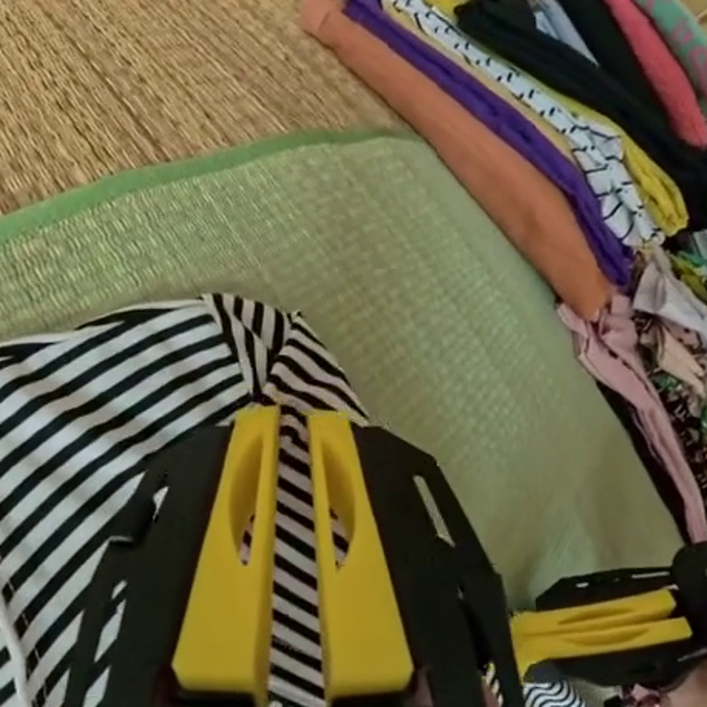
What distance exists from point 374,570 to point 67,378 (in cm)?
16.7

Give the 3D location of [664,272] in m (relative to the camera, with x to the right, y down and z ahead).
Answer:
(0.475, -0.139, 0.577)

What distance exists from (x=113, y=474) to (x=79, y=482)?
1.6cm

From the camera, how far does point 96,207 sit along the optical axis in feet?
0.705

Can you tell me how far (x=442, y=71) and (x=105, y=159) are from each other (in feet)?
1.136

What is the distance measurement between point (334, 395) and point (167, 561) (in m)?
0.176

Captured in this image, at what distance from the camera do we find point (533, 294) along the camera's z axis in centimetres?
47.7

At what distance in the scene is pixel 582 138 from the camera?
0.395 m

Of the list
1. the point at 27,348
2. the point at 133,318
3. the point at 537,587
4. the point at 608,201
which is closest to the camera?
the point at 27,348

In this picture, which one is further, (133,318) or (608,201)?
(608,201)

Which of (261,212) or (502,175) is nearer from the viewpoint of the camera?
(261,212)

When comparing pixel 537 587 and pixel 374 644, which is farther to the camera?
pixel 537 587

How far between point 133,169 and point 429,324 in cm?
23.5

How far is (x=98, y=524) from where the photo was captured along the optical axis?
0.506 ft

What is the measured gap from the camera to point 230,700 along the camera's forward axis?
0.168ft

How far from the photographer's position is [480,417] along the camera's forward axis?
1.090 feet

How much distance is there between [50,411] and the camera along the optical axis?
15.7cm

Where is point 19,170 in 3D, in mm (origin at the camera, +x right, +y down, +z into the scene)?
(-187, -116, 196)

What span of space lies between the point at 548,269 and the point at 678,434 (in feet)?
1.020

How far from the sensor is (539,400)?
398 mm

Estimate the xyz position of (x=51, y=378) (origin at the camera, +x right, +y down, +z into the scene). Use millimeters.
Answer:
(-134, 7, 165)

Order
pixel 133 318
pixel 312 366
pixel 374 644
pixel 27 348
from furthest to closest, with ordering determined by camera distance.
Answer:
pixel 312 366 > pixel 133 318 > pixel 27 348 > pixel 374 644

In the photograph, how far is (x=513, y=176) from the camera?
436mm
